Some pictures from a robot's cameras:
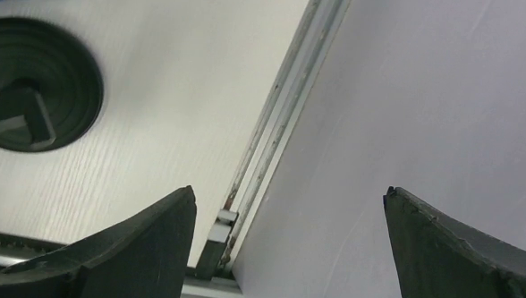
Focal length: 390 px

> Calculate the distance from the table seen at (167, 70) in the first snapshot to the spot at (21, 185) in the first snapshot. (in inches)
approximately 6.5 inches
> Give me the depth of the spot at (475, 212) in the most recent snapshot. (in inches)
approximately 9.5 inches
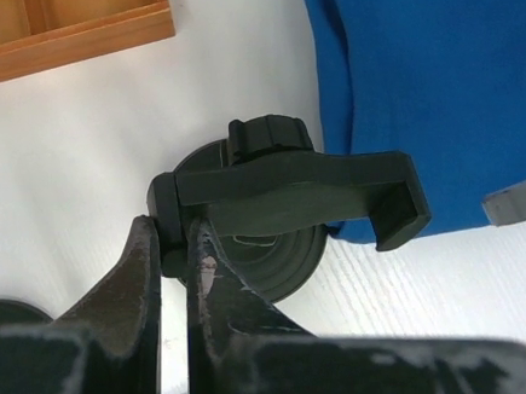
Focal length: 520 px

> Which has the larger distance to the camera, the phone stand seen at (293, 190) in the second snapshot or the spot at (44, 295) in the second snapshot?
the spot at (44, 295) in the second snapshot
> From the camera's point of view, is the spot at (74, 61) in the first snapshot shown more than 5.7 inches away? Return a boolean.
true
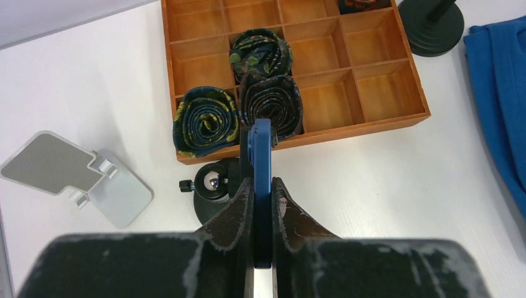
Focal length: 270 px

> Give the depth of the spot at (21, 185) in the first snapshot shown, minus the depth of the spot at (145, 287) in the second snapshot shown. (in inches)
10.6 inches
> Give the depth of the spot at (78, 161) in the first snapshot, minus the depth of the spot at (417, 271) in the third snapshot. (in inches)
13.5 inches
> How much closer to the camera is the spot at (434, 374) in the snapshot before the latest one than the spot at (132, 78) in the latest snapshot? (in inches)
15.3 inches
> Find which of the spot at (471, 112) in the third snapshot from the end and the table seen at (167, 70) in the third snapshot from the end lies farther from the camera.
the table seen at (167, 70) in the third snapshot from the end
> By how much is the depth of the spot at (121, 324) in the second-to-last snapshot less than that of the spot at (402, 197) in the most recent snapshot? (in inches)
12.2 inches
